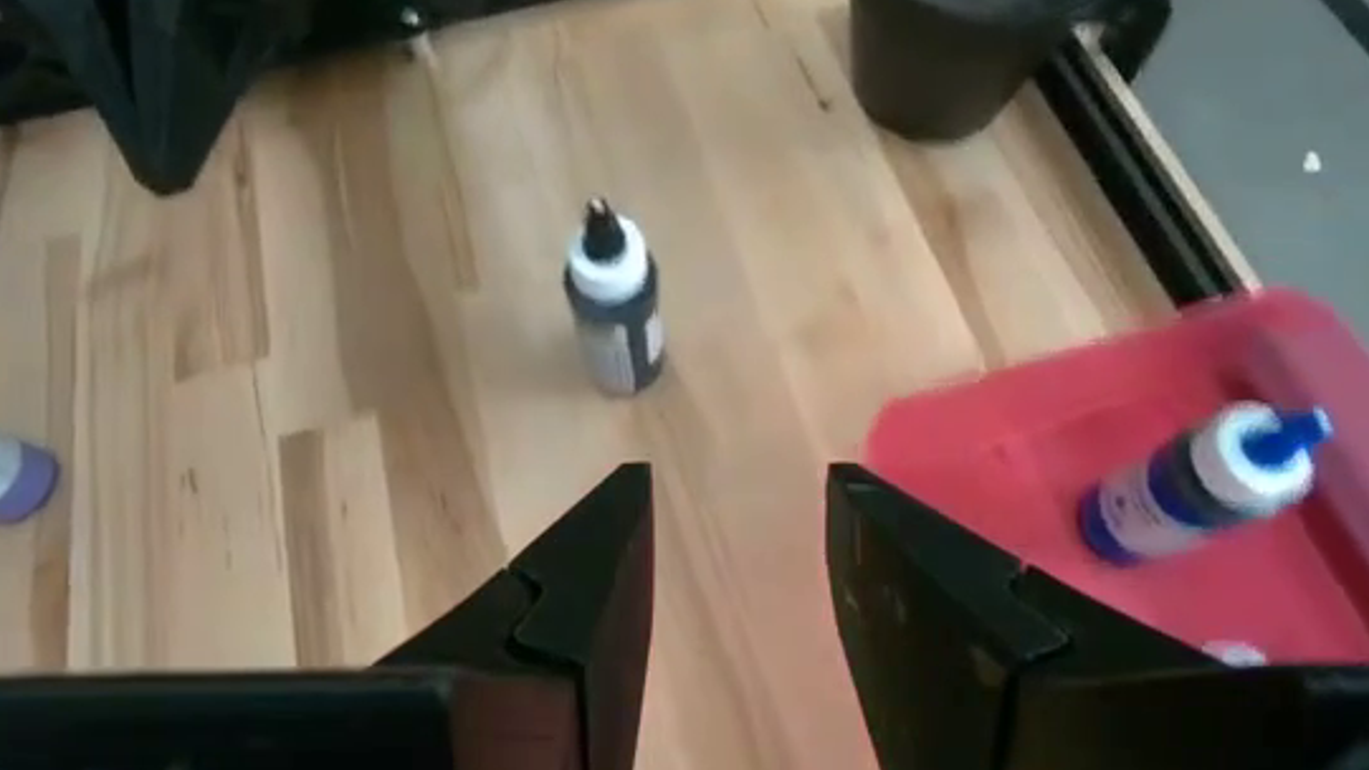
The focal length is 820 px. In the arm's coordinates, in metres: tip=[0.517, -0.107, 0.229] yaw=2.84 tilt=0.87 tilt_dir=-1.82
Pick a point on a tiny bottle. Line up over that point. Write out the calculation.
Tiny bottle: pixel (613, 287)
Spot straight below the gripper: (738, 698)
Gap right in the image: about -0.039 m
Gap up in the image: about 0.121 m
Image right, in the arm's axes = (cos(yaw), sin(yaw)) = (cos(2.84), sin(2.84)) = (-0.955, 0.297)
Image up, in the arm's axes = (-sin(yaw), cos(yaw)) = (-0.297, -0.955)
Move = gap right * image right + gap up * image up = -0.039 * (-0.955, 0.297) + 0.121 * (-0.297, -0.955) = (0.001, -0.127) m
Goal = tip + move = (0.517, -0.107) + (0.001, -0.127) = (0.518, -0.234) m
Length of the move = sqrt(0.001^2 + (-0.127)^2) = 0.127 m
Lined up to begin with (within 0.02 m)? 0.127 >= 0.02, so no
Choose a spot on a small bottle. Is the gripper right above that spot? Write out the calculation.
Small bottle: pixel (1226, 474)
Spot straight below the gripper: (738, 698)
Gap right in the image: about 0.149 m
Gap up in the image: about 0.052 m
Image right, in the arm's axes = (cos(yaw), sin(yaw)) = (cos(2.84), sin(2.84)) = (-0.955, 0.297)
Image up, in the arm's axes = (-sin(yaw), cos(yaw)) = (-0.297, -0.955)
Move = gap right * image right + gap up * image up = 0.149 * (-0.955, 0.297) + 0.052 * (-0.297, -0.955) = (-0.158, -0.005) m
Goal = tip + move = (0.517, -0.107) + (-0.158, -0.005) = (0.359, -0.112) m
Length of the move = sqrt((-0.158)^2 + (-0.005)^2) = 0.158 m
Lined up (within 0.02 m)? 0.158 >= 0.02, so no
